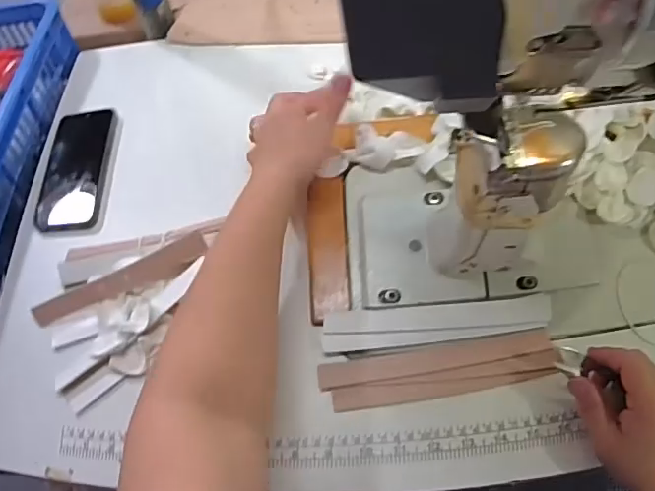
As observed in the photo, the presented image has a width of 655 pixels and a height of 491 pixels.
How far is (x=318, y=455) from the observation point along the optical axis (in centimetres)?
45.0

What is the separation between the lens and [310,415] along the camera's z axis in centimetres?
46.6

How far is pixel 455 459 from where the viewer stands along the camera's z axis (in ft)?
1.423

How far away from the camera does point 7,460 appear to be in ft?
1.518

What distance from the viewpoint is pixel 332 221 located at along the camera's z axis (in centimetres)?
53.5

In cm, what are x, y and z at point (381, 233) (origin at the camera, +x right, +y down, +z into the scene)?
(4.6, -1.0, 51.4)

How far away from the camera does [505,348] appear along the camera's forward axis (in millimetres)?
469

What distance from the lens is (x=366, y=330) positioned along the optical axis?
490 mm

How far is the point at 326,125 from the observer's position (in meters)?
0.490

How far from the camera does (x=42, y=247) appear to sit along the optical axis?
563 millimetres

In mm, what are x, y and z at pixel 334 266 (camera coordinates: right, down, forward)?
(6, 18, 520)
